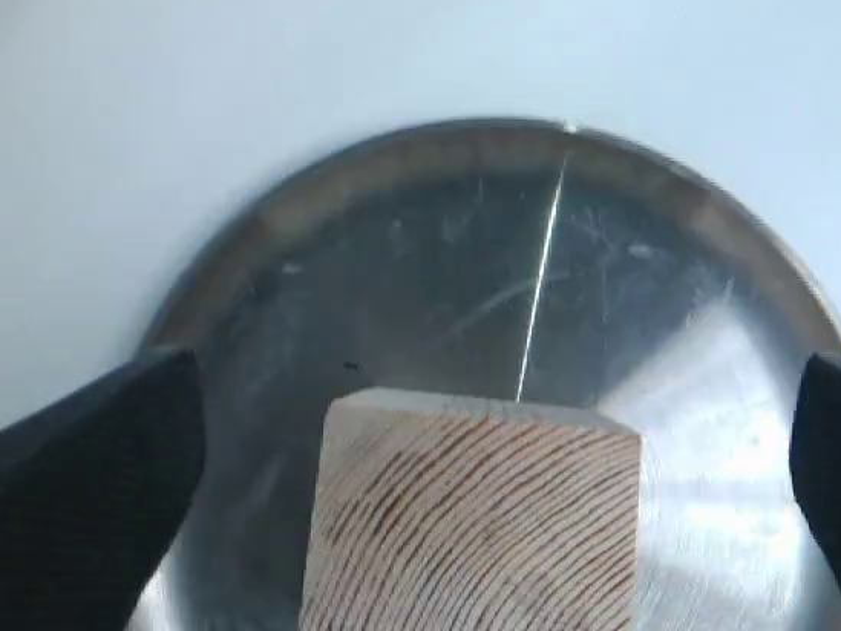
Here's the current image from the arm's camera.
which one closer to gripper, the cube @ (477,524) or the plate @ (461,235)? Format: JSON
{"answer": "cube"}
